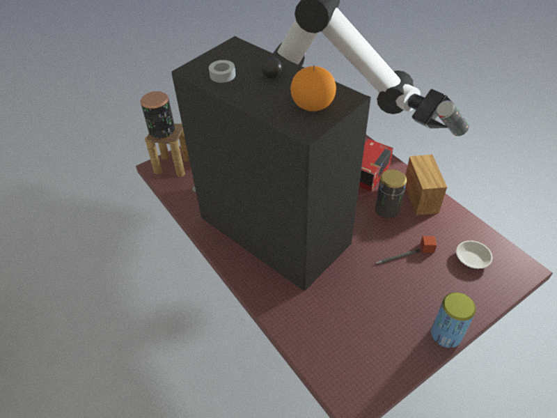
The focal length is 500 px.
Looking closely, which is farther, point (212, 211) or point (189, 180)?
point (189, 180)

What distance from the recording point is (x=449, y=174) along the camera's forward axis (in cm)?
253.5

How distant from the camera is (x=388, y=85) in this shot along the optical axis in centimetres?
152.3

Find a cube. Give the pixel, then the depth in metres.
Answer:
(428, 244), 1.236 metres

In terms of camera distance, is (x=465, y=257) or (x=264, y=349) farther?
(x=264, y=349)

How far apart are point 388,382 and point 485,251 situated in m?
0.432

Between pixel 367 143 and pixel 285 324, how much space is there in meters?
0.594

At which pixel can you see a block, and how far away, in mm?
(425, 184), 1279 mm

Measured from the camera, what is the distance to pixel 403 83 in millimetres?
1547

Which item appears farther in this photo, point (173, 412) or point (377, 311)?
point (173, 412)

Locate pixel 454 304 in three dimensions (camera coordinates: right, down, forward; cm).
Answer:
(35.5, 19.3, 101.5)

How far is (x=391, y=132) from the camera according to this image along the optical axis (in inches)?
108.93

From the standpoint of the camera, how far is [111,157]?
2685mm

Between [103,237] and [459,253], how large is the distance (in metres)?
1.643

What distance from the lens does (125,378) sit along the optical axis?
1851 millimetres

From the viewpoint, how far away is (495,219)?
232.9 cm

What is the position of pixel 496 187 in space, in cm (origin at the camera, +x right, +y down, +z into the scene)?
(106.9, -10.4, 246.4)

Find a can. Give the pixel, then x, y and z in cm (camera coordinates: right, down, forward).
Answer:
[452, 320], at (34.8, 22.1, 100.3)

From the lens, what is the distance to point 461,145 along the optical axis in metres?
2.679

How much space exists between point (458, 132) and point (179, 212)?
2.723ft
